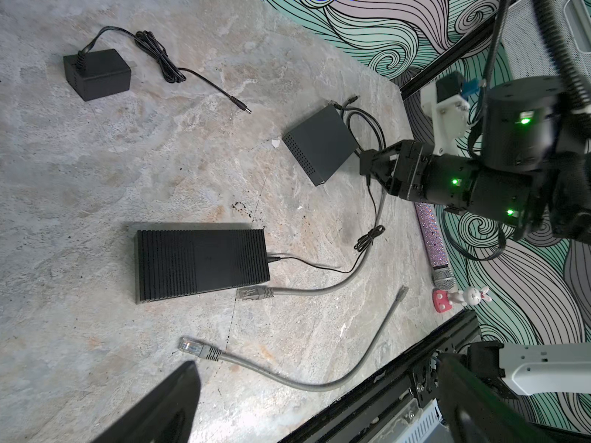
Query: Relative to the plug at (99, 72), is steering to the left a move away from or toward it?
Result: toward
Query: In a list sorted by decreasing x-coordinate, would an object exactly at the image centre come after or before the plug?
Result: before
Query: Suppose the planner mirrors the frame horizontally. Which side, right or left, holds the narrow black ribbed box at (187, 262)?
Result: right
